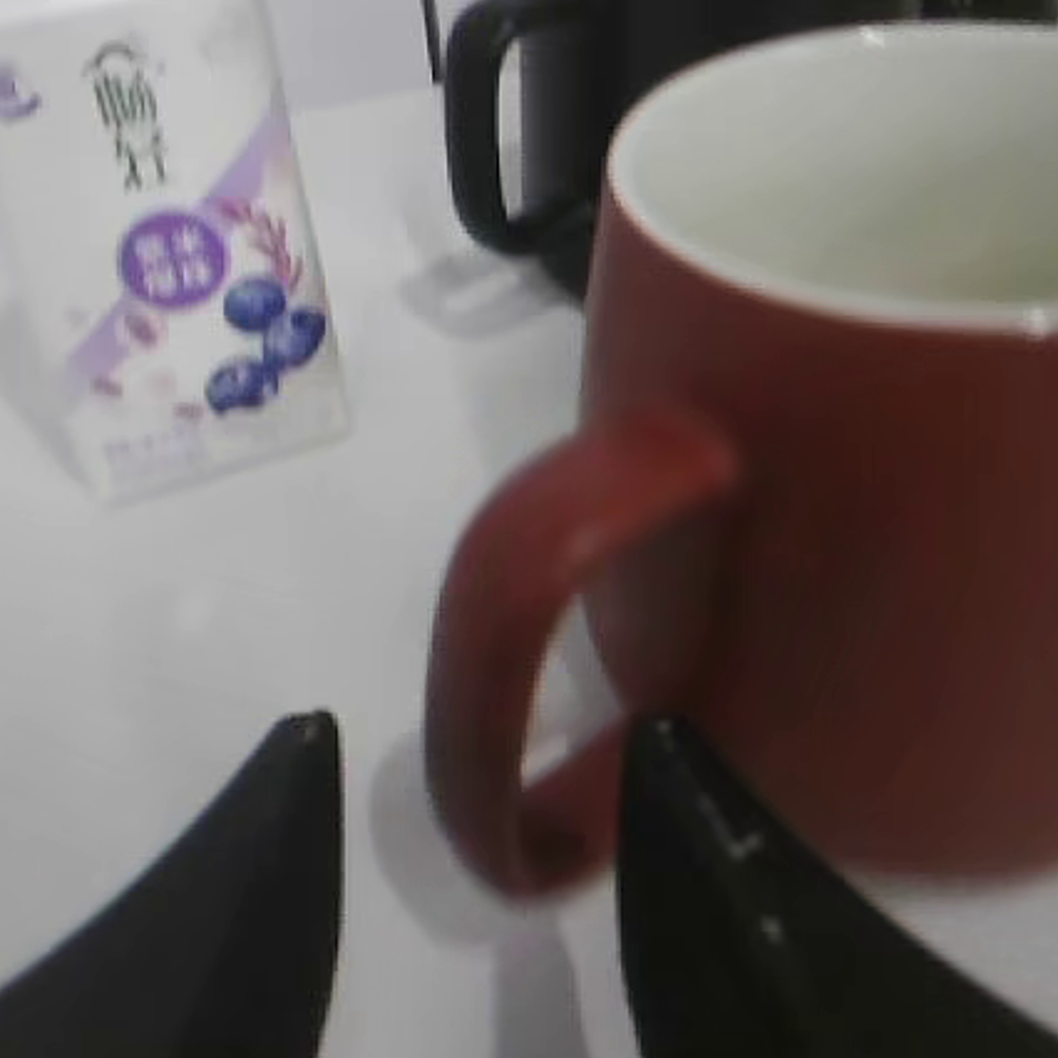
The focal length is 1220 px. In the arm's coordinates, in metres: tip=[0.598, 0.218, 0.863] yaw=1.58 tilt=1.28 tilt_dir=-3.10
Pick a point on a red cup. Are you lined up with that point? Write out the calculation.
Red cup: at (885, 507)
Going straight down, the gripper lands at: (502, 1039)
Gap right in the image ≈ 0.042 m
Gap up in the image ≈ 0.021 m
Image right, in the arm's axes = (cos(yaw), sin(yaw)) = (cos(1.58), sin(1.58)) = (-0.009, 1.000)
Image up, in the arm's axes = (-sin(yaw), cos(yaw)) = (-1.000, -0.009)
Move = gap right × image right + gap up × image up = 0.042 × (-0.009, 1.000) + 0.021 × (-1.000, -0.009) = (-0.021, 0.042) m
Target = tip + move = (0.598, 0.218) + (-0.021, 0.042) = (0.577, 0.260) m
Distance to move = √((-0.021)² + 0.042²) = 0.047 m
Lined up (within 0.02 m)? 0.047 ≥ 0.02, so no
